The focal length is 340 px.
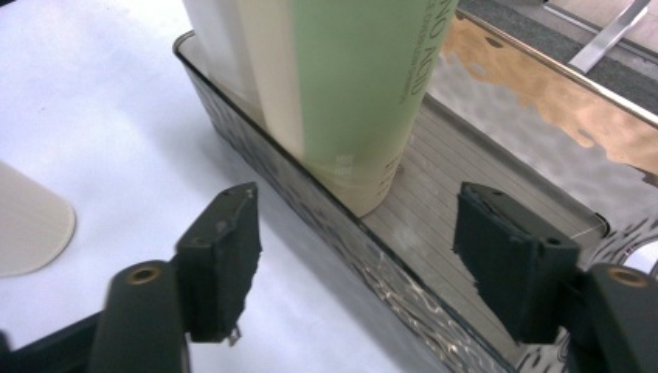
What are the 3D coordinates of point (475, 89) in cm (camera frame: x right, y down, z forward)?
(10.6, -6.9, 24.1)

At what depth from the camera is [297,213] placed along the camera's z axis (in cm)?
22.9

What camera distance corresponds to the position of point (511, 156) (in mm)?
250

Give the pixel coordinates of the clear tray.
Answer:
[326,226]

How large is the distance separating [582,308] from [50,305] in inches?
10.33

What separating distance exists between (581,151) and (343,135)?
17.0 cm

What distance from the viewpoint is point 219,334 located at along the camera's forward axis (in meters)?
0.072

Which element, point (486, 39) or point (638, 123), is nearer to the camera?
point (638, 123)

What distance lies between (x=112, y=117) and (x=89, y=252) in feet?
0.367

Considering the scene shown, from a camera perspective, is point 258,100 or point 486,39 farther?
point 486,39

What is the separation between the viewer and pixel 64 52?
30.2 cm

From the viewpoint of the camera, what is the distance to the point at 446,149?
0.831 ft

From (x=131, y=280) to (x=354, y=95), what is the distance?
0.087 metres

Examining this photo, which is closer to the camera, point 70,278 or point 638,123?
point 638,123

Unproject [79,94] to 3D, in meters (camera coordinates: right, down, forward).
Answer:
(-0.208, -0.077, 0.279)

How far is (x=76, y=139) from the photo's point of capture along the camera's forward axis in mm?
259

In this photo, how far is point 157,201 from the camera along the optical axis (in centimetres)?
23.5

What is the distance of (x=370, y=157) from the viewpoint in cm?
15.5
